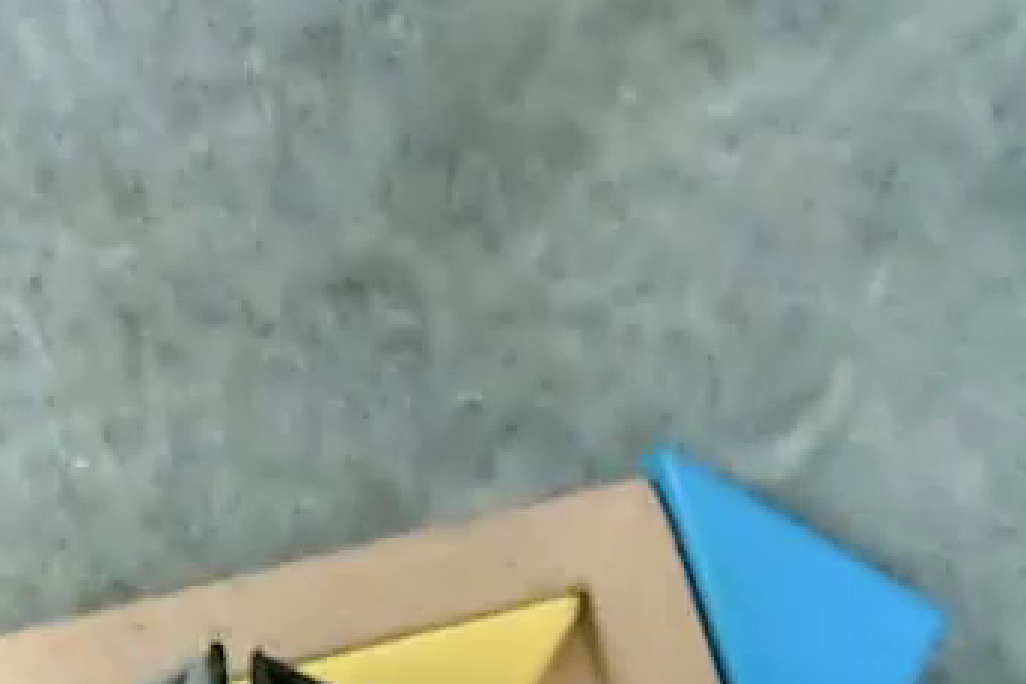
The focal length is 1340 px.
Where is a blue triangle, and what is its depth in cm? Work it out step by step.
Pixel: (822, 640)
Edges: (724, 683), (938, 612)
Apparent span = √((938 − 724)² + (683 − 612)²) = 225 px
Real span ≈ 2.1 cm
Depth = focal length × real span ÷ apparent span = 1340 × 2.1 ÷ 225 = 12.5 cm
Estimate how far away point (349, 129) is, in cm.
14.4
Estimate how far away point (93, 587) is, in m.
0.136
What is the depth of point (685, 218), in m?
0.139
